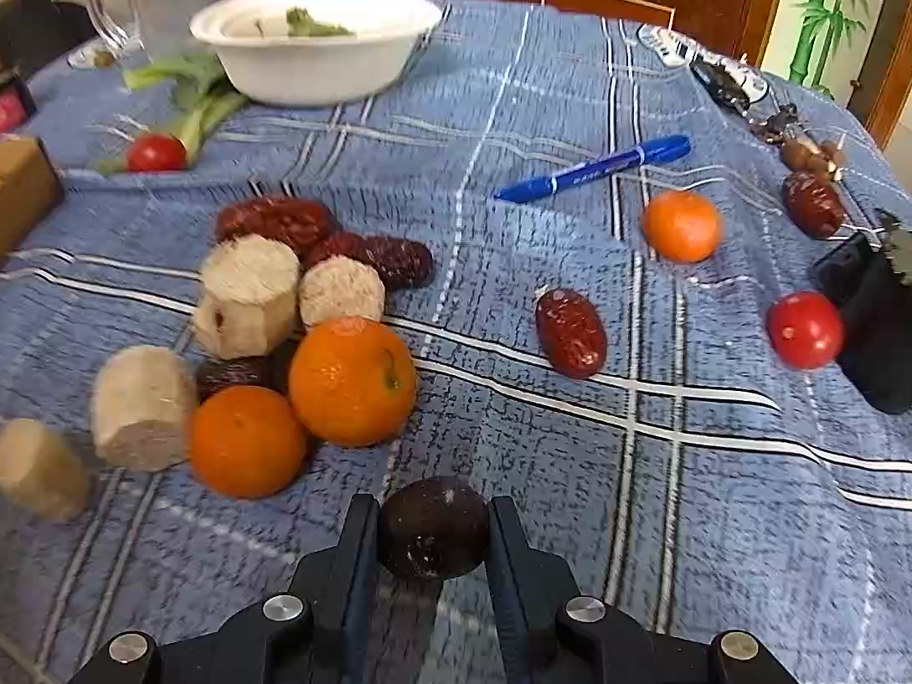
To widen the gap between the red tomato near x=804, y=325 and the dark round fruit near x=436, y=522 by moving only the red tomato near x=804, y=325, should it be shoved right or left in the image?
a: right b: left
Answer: a
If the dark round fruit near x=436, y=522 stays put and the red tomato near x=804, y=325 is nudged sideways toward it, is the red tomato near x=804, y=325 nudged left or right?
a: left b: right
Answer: a
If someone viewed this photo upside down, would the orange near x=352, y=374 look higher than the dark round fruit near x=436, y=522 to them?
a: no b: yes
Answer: a
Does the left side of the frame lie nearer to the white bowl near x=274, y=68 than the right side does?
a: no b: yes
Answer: b
